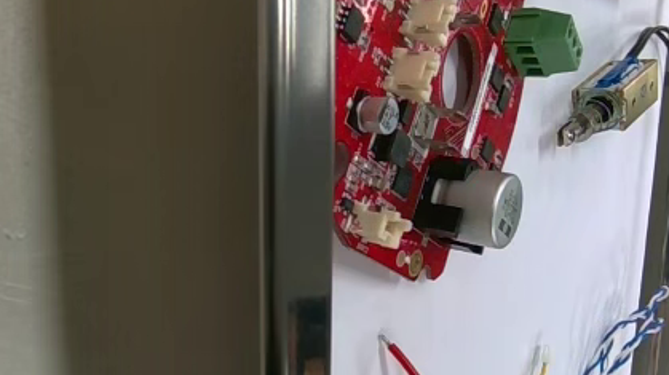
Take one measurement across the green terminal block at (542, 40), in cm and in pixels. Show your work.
Real span: about 1.7 cm
Opposite edges: (541, 10), (545, 75)
Span in the image = sqrt((545 - 541)^2 + (75 - 10)^2) = 65 px
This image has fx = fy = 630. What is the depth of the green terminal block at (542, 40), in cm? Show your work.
Distance = focal length * real span / span in the image = 630 * 1.7 / 65 = 16.5 cm
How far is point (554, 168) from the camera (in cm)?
21.2
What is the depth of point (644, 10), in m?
0.23
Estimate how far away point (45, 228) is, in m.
0.11
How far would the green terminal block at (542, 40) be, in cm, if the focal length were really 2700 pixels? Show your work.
Distance = focal length * real span / span in the image = 2700 * 1.7 / 65 = 70.6 cm
